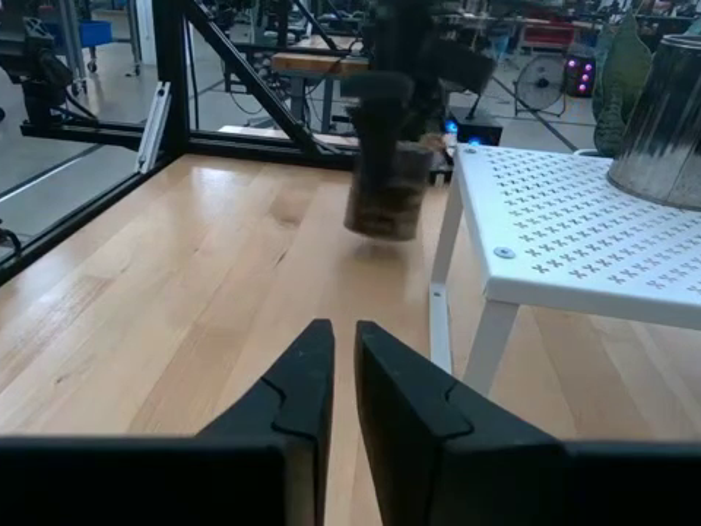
1. Quick one: depth of the spot at <631, 186>?
around 33 cm
2. nearer the camera? the spot at <151, 117> or the spot at <136, 347>
the spot at <136, 347>
3. depth from camera for the spot at <142, 330>
around 36 cm
4. am i right that the spot at <171, 76> is further from camera than the spot at <386, 79>
(Y/N)
Y
5. So how far away from us is the spot at <361, 199> in this picture?
around 47 cm
